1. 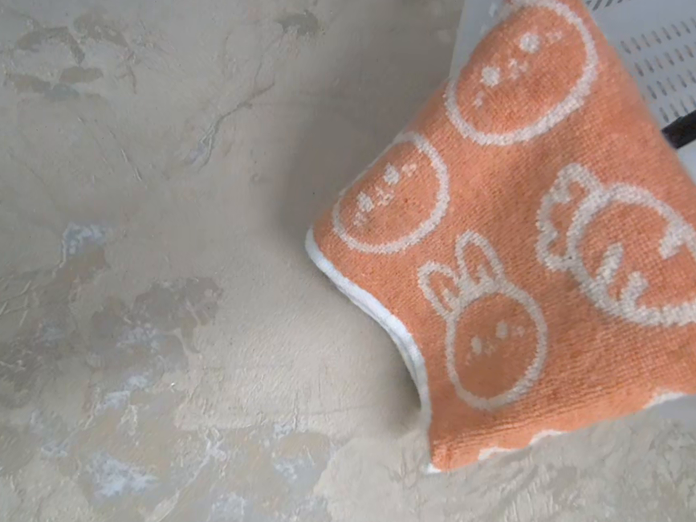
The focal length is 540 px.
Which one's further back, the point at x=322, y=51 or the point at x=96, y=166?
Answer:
the point at x=322, y=51
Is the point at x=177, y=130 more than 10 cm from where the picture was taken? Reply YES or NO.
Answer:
YES
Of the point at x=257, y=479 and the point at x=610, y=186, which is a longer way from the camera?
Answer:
the point at x=257, y=479
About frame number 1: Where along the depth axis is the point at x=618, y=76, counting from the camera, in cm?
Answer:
about 20 cm
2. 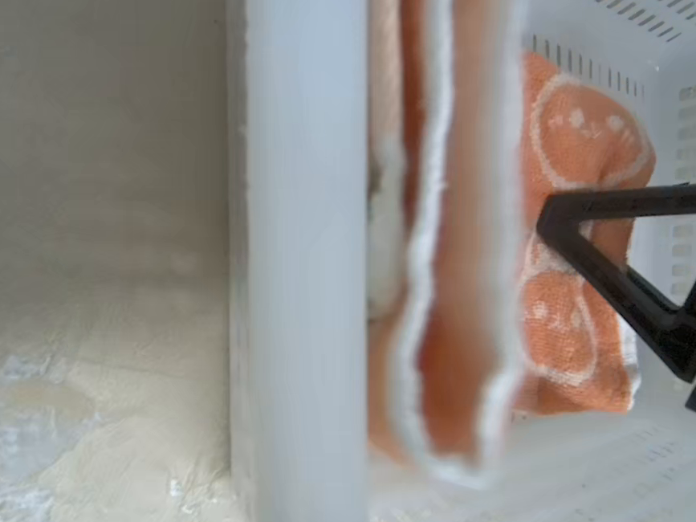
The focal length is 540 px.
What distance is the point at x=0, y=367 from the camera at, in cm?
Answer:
about 13 cm
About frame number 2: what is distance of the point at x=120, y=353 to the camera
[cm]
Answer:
about 15 cm
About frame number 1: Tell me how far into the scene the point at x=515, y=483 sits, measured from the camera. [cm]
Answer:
about 26 cm
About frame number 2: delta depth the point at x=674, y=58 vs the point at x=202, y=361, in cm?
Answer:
about 17 cm
